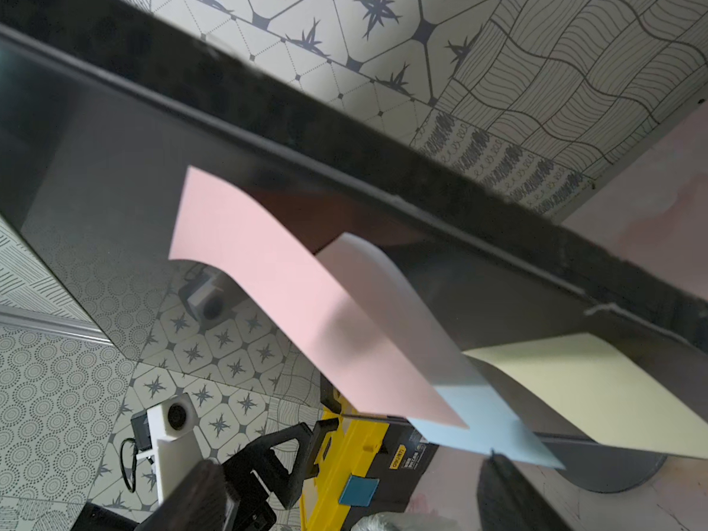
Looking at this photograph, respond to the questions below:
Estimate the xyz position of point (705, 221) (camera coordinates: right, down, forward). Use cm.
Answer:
(37.5, -4.4, 43.0)

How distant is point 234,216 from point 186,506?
0.054 m

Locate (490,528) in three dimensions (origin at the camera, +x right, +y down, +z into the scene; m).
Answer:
(0.030, 0.053, 0.089)

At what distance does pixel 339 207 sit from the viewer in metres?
0.076

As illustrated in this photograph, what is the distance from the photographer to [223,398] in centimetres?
102.5

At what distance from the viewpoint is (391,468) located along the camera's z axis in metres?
0.743

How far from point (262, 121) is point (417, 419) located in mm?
85

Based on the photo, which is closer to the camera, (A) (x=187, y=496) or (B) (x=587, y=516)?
(A) (x=187, y=496)

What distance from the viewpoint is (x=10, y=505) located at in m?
0.754

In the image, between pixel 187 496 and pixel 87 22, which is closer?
pixel 87 22

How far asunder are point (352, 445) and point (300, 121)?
71.4 centimetres

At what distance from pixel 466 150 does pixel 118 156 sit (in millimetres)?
536

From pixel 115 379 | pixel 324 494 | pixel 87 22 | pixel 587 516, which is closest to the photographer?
pixel 87 22

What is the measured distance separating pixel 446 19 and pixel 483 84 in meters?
0.091

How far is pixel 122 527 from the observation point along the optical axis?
35.6 cm

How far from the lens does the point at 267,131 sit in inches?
2.63

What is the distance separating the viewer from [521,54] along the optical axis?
452 mm

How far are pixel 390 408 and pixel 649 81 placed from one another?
550 millimetres

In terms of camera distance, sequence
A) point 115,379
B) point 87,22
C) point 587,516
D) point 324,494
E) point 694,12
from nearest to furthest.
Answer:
1. point 87,22
2. point 694,12
3. point 587,516
4. point 324,494
5. point 115,379

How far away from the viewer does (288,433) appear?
15.67 inches

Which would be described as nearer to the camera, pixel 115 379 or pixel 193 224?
pixel 193 224

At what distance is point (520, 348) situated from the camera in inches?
5.12

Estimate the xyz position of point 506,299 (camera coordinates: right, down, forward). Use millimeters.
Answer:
(37, 8, 99)
